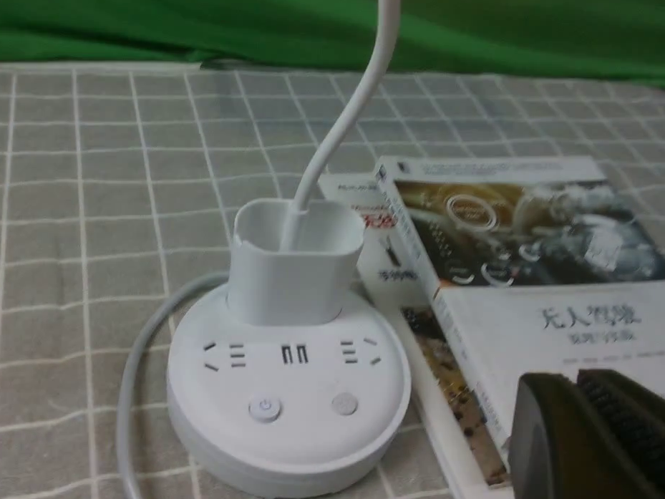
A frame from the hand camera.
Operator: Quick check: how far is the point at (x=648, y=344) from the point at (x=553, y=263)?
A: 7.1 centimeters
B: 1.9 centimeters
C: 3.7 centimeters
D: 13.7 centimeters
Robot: A: 7.1 centimeters
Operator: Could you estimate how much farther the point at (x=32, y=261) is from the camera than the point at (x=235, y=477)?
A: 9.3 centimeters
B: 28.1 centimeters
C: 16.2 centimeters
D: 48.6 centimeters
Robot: A: 9.3 centimeters
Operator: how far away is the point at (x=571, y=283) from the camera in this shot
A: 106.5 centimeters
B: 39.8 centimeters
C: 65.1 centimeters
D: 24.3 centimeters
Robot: B: 39.8 centimeters
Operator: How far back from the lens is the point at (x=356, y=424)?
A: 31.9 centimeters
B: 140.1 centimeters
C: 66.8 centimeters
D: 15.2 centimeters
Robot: A: 31.9 centimeters
